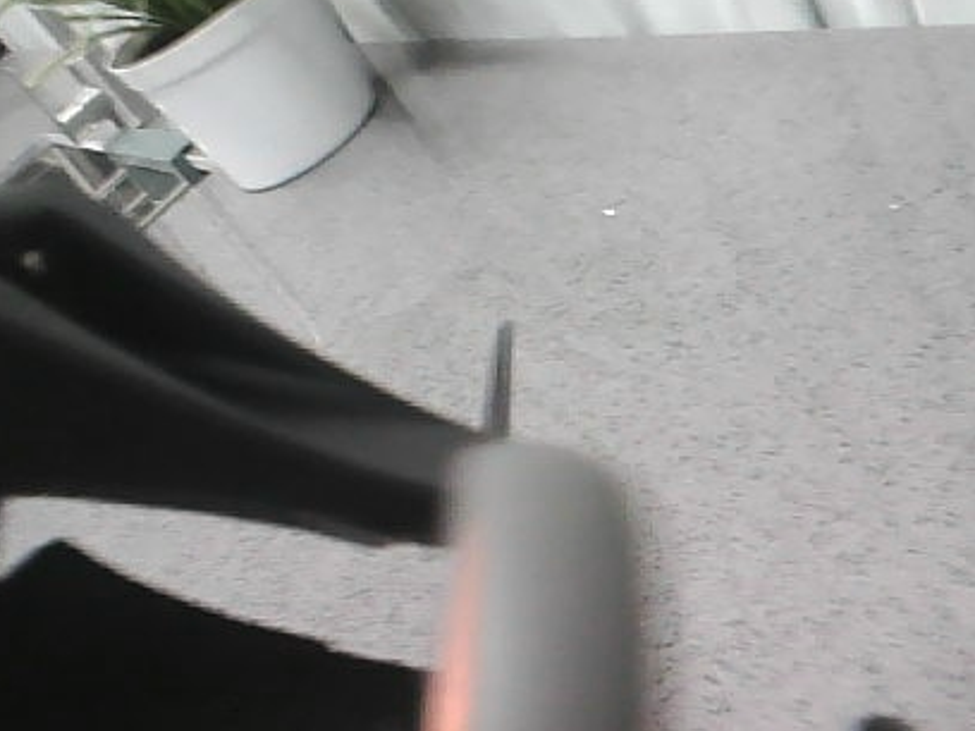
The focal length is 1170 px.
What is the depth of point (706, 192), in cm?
63.8
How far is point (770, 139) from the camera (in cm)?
64.6
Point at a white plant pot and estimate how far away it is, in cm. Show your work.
Location: (268, 84)
Edges: (189, 134), (342, 33)
Size in the image = √((342 − 189)² + (134 − 33)²) = 183 px
Real size ≈ 14.7 cm
Depth = focal length × real size ÷ size in the image = 1170 × 14.7 ÷ 183 = 94.0 cm
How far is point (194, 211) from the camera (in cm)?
102.9
